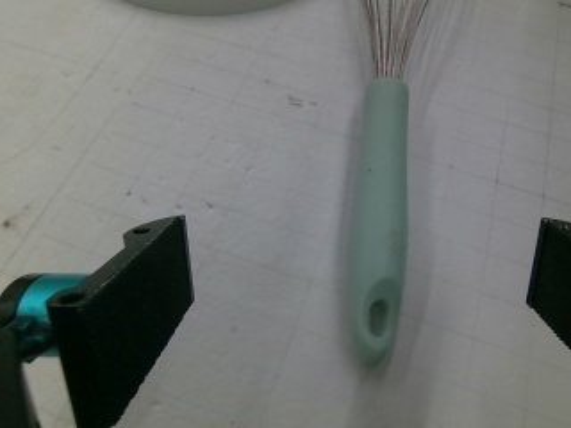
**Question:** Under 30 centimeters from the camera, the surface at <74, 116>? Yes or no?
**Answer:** Yes

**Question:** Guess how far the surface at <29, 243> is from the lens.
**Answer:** 18 centimeters

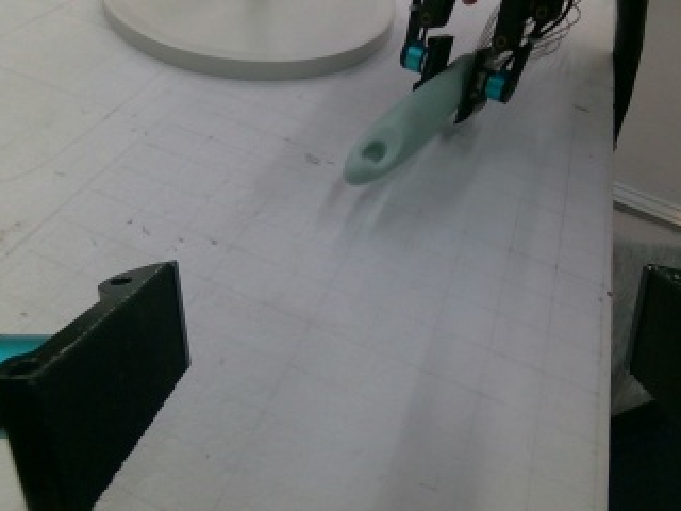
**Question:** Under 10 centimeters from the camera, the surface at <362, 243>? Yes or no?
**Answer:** No

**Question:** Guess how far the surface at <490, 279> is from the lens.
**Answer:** 21 centimeters

